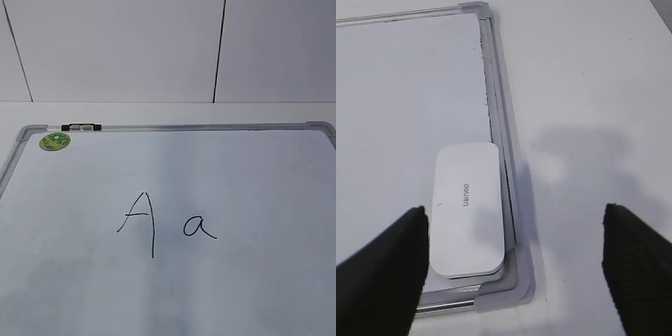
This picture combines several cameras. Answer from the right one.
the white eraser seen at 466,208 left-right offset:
left: 3.9 centimetres
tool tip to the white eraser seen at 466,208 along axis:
15.3 centimetres
